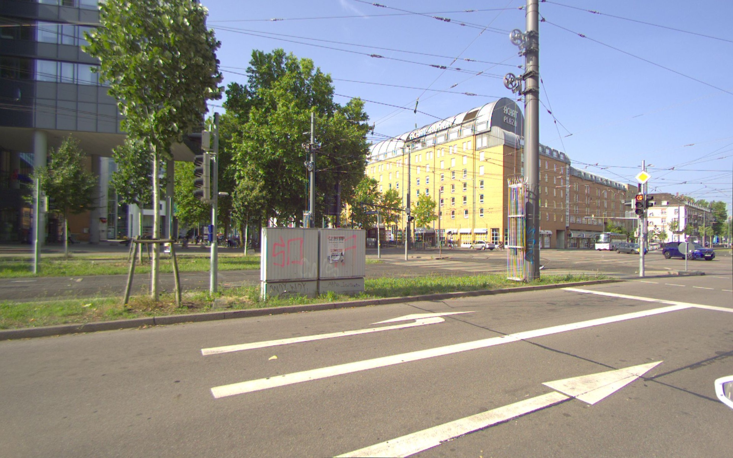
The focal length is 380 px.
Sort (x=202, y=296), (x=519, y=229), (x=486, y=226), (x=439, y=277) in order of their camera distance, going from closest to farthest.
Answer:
(x=202, y=296) → (x=519, y=229) → (x=439, y=277) → (x=486, y=226)

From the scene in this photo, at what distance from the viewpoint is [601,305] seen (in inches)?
305

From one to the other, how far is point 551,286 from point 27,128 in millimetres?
42250

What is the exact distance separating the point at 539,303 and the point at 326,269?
15.0ft

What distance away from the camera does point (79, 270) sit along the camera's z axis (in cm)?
1428

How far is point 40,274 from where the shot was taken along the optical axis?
43.3 feet

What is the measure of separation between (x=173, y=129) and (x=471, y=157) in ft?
251

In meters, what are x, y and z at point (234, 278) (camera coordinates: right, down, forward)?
(-4.65, 1.53, 12.92)

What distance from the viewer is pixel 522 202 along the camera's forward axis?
37.3 feet

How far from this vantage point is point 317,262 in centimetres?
826

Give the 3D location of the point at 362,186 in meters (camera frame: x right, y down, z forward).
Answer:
(-1.21, -7.26, 63.33)

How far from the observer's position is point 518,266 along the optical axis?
1135 centimetres

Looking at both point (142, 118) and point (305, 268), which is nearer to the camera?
point (142, 118)

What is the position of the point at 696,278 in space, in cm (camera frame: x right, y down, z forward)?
(1127, 156, 1295)

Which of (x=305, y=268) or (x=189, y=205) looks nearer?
(x=305, y=268)

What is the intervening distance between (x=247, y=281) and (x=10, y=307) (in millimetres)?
5219

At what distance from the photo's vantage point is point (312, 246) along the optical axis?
8162 mm

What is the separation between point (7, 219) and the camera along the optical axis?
32.6 metres

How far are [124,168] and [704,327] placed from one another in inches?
850

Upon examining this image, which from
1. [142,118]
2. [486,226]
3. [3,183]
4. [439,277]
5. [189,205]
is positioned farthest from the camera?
[486,226]

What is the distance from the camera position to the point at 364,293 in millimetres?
8045

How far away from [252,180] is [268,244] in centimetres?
2535

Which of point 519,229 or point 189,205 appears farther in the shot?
point 189,205
